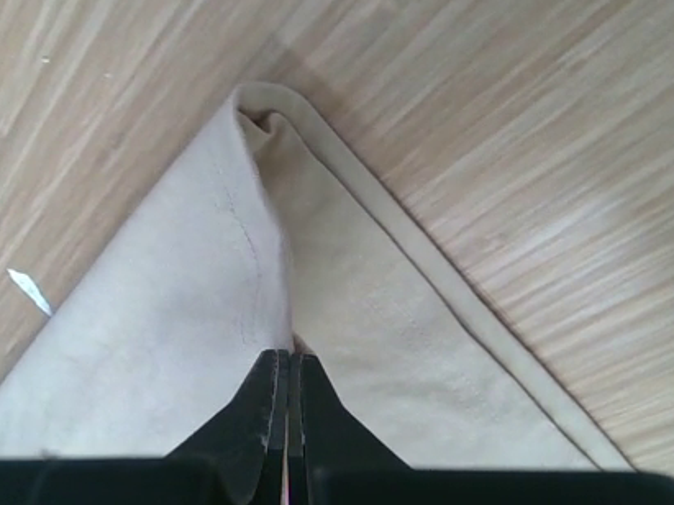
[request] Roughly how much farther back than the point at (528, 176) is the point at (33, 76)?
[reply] 4.7 cm
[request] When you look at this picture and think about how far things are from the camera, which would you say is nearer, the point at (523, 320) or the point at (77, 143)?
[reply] The point at (523, 320)
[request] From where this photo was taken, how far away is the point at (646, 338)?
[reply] 19.4 cm
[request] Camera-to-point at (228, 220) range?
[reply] 22.4 cm
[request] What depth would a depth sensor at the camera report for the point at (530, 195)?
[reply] 18.7 cm
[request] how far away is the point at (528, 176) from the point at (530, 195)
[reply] 0.6 cm
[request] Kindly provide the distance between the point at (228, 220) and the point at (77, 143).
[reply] 6.8 cm
